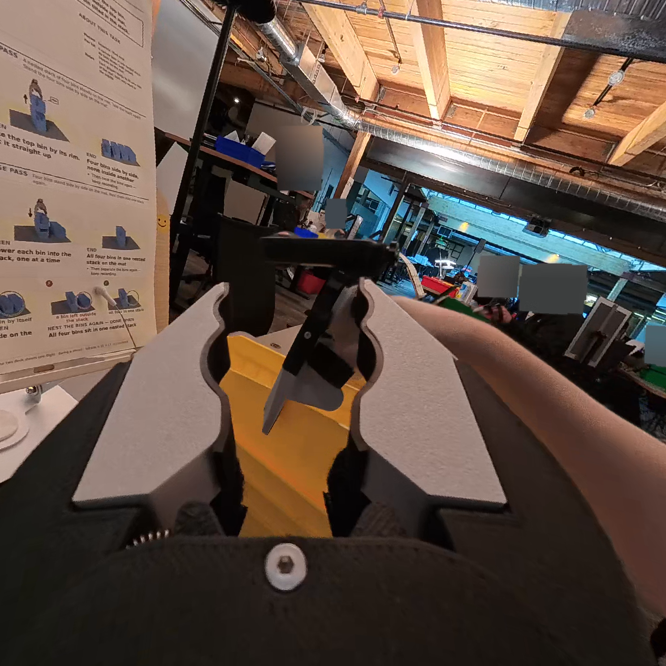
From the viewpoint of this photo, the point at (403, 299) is 32 centimetres away.
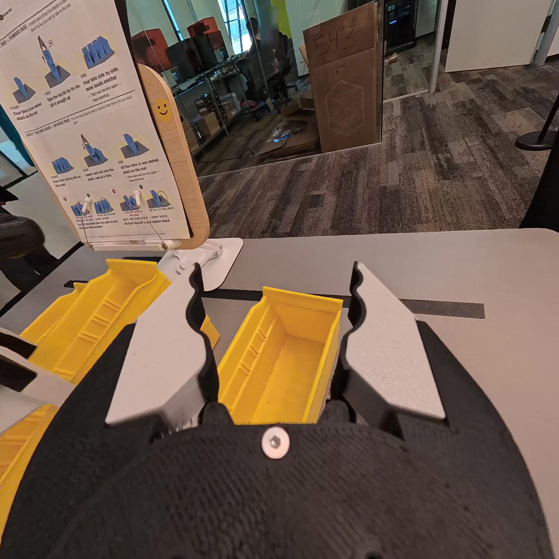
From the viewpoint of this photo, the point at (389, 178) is 185 centimetres away.
